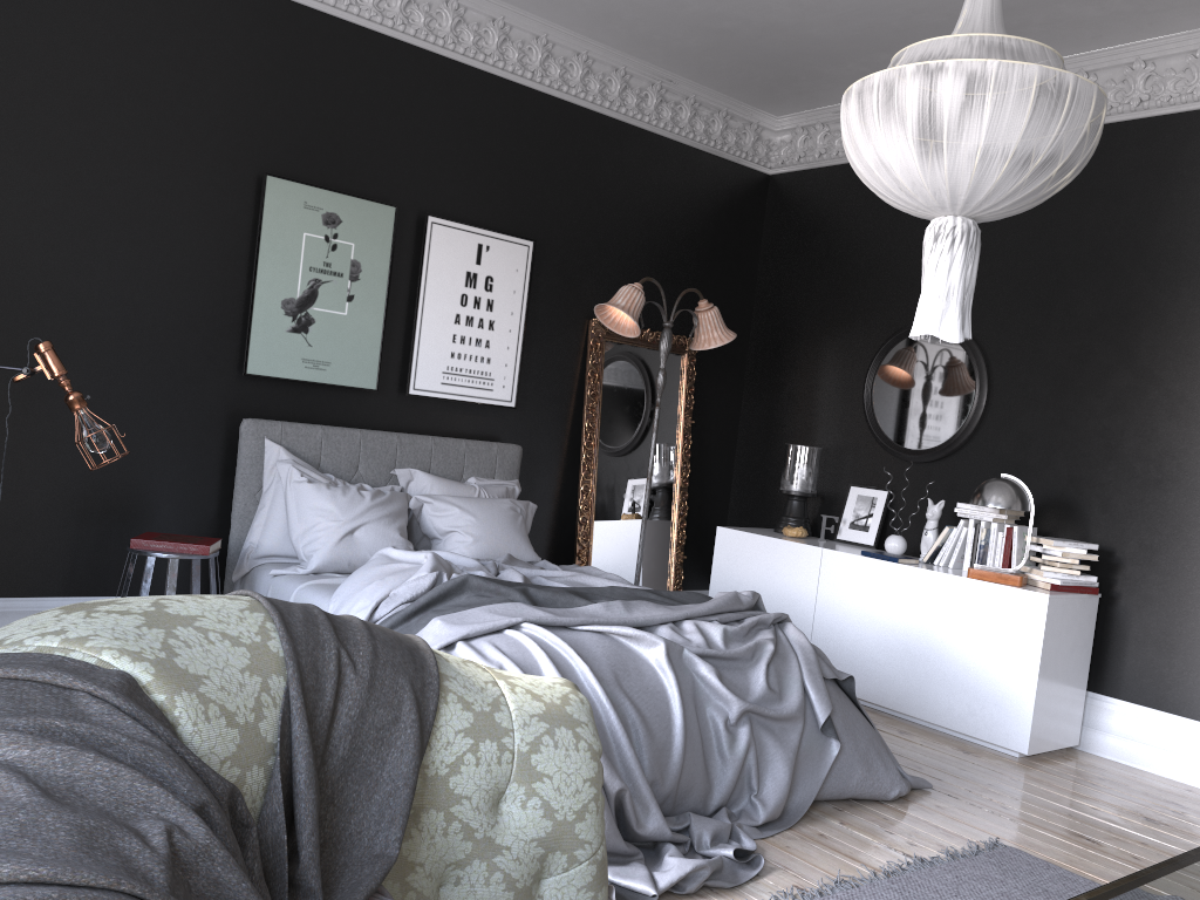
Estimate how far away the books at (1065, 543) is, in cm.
569.7
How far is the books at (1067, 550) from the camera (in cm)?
571.8
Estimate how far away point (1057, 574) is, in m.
5.691
